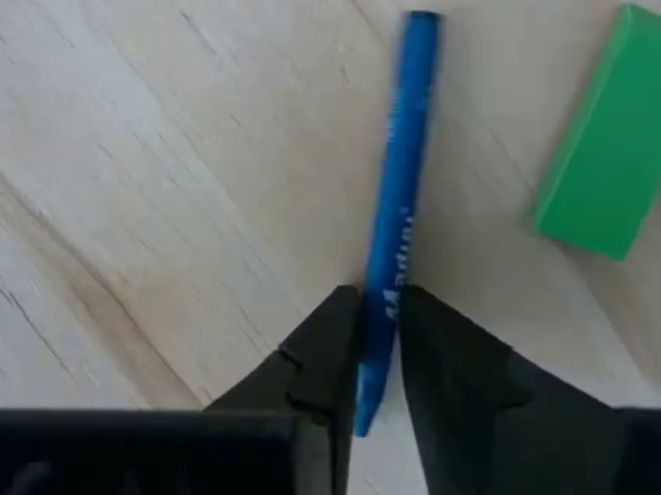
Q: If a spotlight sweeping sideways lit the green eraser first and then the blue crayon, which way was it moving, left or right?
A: left
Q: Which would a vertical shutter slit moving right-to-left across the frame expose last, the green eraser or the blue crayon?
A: the blue crayon
